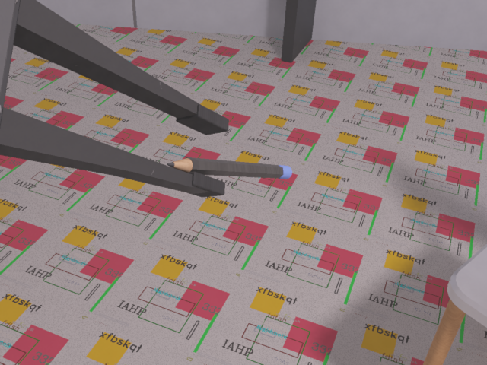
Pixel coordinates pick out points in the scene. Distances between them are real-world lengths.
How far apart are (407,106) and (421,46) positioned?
0.659 metres

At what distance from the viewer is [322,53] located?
2.554m

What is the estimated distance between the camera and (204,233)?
1.526 meters

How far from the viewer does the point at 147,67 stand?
236.0 cm

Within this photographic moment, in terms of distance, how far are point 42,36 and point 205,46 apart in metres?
2.482

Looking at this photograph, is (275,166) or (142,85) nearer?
(142,85)

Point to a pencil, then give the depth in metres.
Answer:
(231, 168), 0.244 metres

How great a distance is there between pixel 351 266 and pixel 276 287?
221 millimetres

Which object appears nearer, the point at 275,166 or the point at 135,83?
the point at 135,83

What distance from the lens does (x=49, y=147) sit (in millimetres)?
162

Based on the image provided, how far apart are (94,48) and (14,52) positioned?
2.510 meters

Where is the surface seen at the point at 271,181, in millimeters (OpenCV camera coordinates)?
(89, -4, 1736)

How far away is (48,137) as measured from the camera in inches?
6.40

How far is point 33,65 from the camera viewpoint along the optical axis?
7.629 ft

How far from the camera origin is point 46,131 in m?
0.162

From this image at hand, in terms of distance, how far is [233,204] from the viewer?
1.634 meters

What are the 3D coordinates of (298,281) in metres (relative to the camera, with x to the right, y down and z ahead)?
(0.143, 0.257, 1.397)

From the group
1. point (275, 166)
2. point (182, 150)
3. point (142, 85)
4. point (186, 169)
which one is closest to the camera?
point (142, 85)
